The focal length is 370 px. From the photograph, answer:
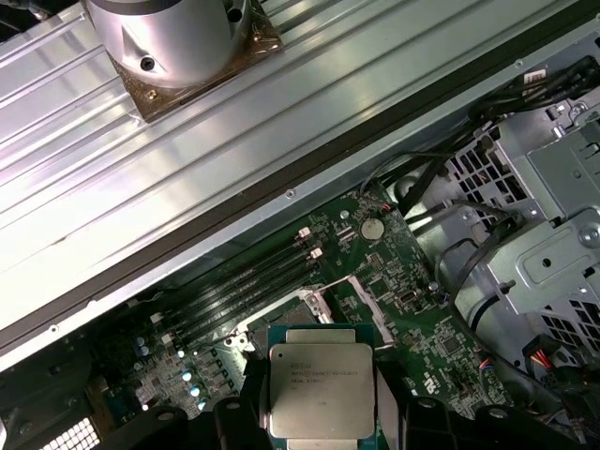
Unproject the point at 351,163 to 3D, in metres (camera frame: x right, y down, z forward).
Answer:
(0.026, -0.034, 0.191)

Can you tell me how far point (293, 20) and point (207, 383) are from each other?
0.364 m

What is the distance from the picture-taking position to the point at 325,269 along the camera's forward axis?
0.332m

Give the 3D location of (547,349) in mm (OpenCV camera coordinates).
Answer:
(190, 92, 282)

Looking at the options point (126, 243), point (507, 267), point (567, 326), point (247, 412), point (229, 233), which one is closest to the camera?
point (247, 412)

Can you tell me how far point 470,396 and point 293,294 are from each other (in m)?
0.176

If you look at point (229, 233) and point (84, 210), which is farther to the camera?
point (84, 210)

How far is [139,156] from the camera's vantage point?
0.371 m

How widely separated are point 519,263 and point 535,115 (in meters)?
0.105

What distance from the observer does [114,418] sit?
0.311 m

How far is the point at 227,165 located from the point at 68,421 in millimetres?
247

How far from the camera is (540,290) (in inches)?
9.70

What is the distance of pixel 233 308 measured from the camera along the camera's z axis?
329mm

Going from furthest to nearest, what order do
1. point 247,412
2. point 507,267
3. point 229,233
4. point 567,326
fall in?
point 567,326 → point 507,267 → point 229,233 → point 247,412

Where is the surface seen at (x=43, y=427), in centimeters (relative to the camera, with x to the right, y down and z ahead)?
(-17.0, 13.0, 24.3)

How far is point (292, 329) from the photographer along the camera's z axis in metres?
0.154

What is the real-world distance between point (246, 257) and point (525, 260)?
0.715ft

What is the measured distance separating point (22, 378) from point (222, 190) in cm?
21.3

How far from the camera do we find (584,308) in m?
0.266

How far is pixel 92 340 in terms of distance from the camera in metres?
0.318

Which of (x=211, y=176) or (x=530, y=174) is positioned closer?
(x=530, y=174)

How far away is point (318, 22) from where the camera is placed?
379 millimetres

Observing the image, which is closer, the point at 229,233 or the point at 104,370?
the point at 229,233
